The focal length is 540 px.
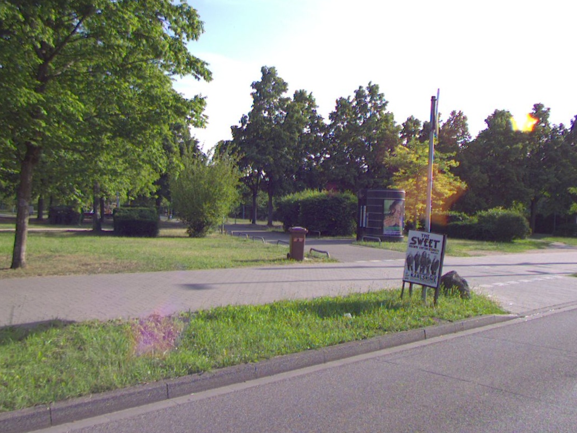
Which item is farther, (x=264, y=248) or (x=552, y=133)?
(x=552, y=133)

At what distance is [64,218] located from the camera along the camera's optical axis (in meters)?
39.9

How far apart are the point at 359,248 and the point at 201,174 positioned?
1038 centimetres

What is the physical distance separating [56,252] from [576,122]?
58077 millimetres

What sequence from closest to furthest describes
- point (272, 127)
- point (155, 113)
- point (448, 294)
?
point (448, 294), point (155, 113), point (272, 127)

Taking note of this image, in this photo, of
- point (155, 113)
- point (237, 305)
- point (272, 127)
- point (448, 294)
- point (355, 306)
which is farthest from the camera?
point (272, 127)

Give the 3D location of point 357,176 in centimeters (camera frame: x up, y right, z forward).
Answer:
(357, 644, 5154)

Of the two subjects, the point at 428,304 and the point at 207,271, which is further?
the point at 207,271

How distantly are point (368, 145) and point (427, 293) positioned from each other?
44537 mm

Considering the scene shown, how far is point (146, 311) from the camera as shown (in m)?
7.11

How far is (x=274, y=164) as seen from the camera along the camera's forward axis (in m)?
47.6

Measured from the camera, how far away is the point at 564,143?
183 feet

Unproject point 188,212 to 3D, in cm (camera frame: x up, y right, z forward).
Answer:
(21, -523, 2787)

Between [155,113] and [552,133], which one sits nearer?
[155,113]

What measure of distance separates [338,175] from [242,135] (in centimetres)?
922

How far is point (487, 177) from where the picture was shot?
51.8m

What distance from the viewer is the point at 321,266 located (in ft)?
44.6

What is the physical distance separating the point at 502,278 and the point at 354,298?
6.04m

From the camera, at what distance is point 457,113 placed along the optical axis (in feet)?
181

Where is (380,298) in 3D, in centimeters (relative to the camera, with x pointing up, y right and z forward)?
(-132, 153, 921)

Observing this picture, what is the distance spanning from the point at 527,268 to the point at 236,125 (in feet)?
114

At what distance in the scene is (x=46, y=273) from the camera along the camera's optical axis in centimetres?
1000

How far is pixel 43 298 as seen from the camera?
24.6 ft
